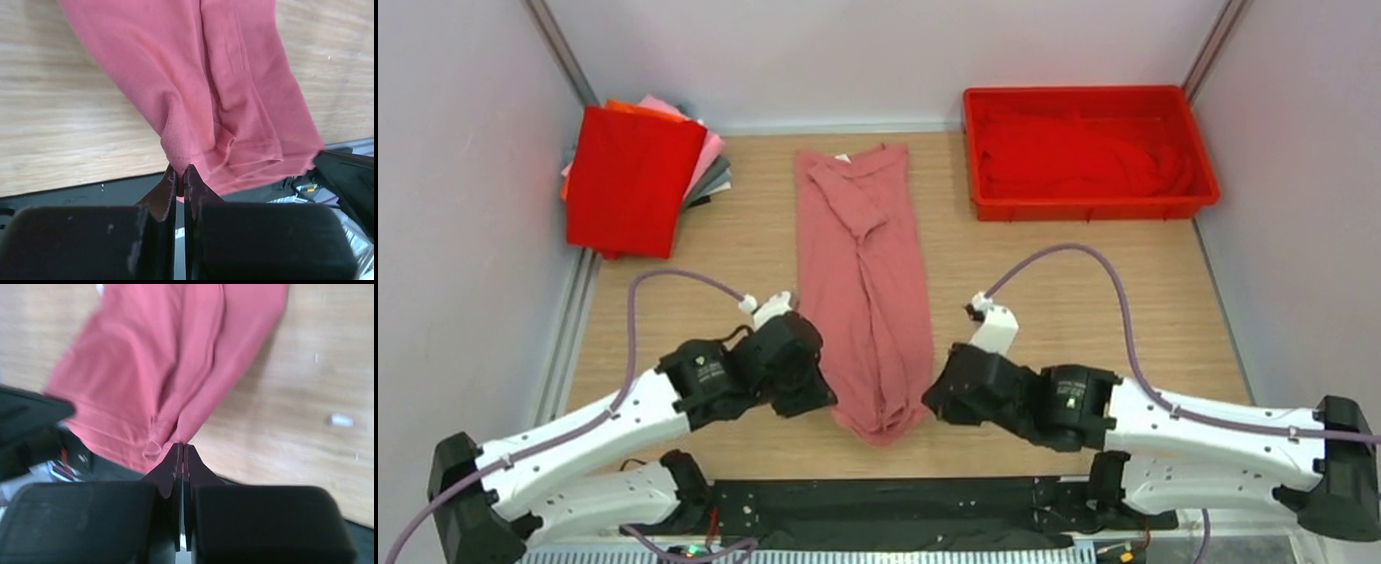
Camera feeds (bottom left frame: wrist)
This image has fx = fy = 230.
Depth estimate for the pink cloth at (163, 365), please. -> 25.6cm.
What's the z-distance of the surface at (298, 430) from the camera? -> 23.1cm.
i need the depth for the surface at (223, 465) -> 28.2cm.
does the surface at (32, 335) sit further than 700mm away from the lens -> No.
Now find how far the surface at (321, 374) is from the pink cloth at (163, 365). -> 16.0cm.
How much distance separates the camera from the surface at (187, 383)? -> 24.9cm.
